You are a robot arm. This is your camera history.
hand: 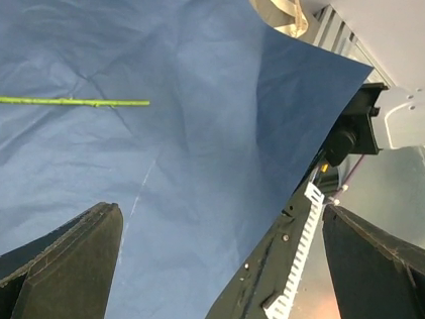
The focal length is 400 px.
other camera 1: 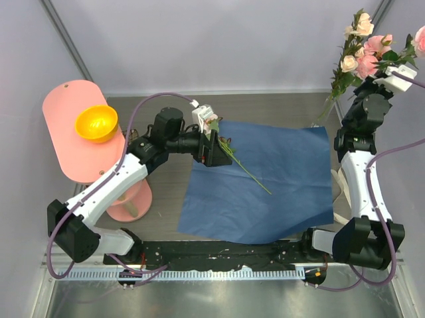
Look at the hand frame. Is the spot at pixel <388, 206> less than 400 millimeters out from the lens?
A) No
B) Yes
A

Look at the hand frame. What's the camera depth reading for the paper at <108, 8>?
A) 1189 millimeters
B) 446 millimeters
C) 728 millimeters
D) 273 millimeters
B

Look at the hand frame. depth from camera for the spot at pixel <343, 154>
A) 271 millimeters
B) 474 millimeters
B

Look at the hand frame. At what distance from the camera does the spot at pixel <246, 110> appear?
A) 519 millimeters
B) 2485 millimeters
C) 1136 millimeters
A

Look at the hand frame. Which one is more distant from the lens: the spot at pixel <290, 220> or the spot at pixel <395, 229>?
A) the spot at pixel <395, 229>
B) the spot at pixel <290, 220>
A

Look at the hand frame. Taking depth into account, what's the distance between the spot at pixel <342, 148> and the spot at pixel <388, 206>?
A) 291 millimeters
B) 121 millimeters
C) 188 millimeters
A

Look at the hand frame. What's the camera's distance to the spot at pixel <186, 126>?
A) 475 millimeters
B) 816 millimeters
A

